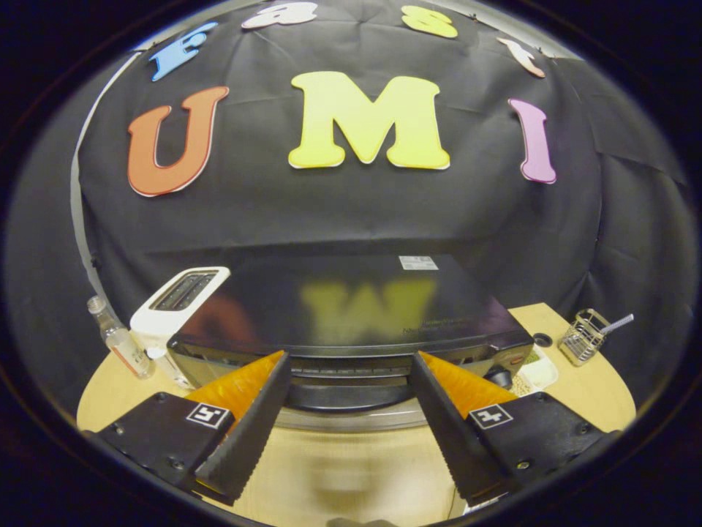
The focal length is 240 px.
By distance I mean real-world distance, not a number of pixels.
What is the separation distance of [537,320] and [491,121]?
1.956ft

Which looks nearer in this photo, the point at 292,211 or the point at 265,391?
the point at 265,391

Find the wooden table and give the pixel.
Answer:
(349, 468)

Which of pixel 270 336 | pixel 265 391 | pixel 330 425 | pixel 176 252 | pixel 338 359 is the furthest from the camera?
pixel 176 252

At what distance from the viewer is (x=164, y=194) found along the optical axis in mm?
406

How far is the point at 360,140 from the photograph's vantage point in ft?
1.43

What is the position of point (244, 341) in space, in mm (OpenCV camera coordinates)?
(-89, 74, 172)

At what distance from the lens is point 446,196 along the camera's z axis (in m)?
0.48

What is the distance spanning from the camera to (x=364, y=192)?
471 mm

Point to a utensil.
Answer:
[583, 335]

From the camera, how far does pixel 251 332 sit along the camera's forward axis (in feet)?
0.61

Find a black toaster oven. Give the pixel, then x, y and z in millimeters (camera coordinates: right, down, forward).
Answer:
(349, 307), at (-2, 49, 224)

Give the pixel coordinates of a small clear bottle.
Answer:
[118,339]

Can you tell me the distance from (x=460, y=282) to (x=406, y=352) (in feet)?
0.48

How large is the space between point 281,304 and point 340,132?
420 millimetres

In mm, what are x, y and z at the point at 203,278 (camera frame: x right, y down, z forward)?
(-276, 31, 377)

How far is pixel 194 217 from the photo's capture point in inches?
17.32

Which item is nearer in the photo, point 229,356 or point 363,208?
point 229,356

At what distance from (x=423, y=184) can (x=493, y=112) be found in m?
0.35

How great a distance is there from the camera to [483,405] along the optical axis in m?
0.07

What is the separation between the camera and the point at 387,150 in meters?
0.45

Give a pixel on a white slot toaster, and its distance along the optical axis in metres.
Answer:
(180, 299), 0.292 metres
